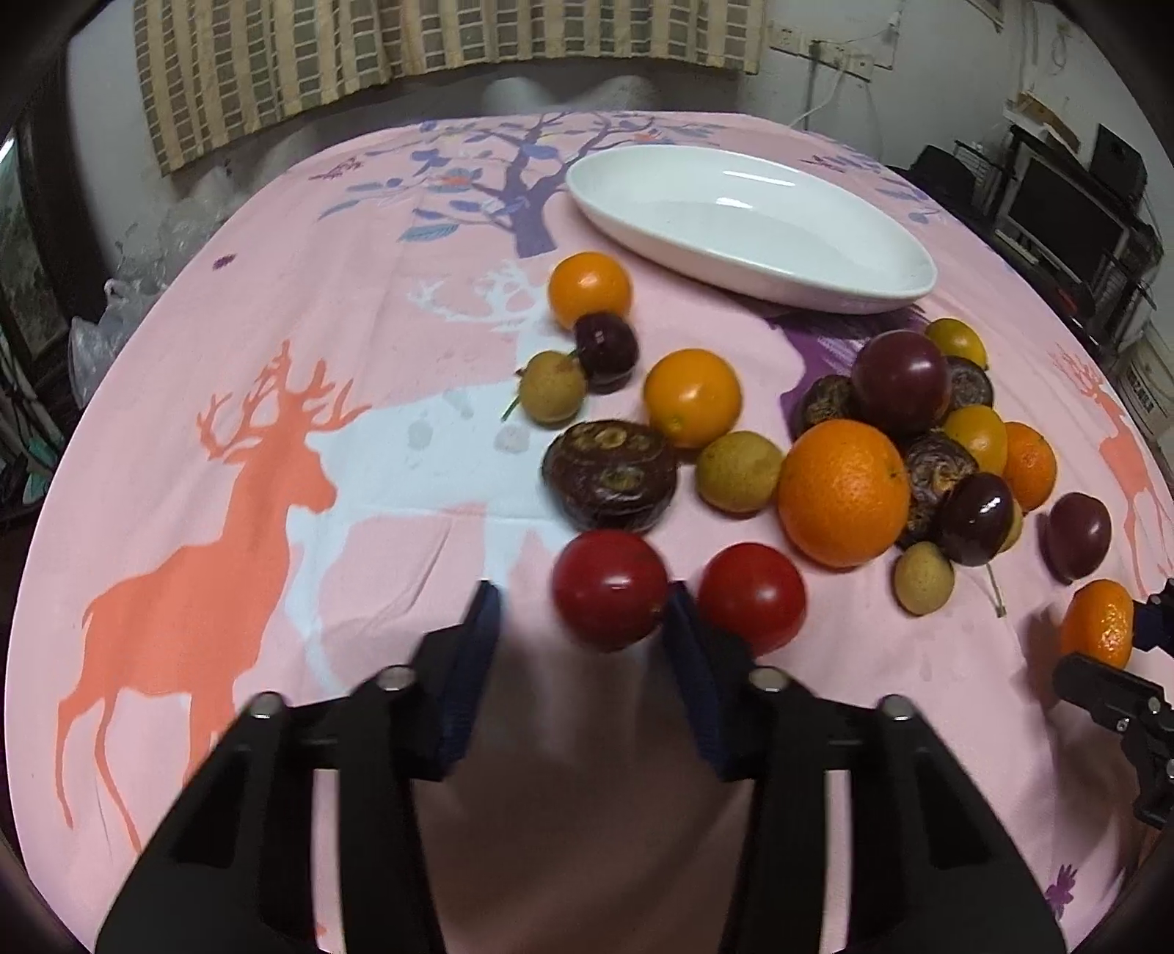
Q1. If the large orange at (841, 481) slides left in the image, does the sideways gap between it and the small red tomato at (609, 581) get smaller?
A1. yes

Q2. If I drag the large orange at (841, 481) straight away from the small red tomato at (609, 581), which way does it move in the image, left or right?
A2. right

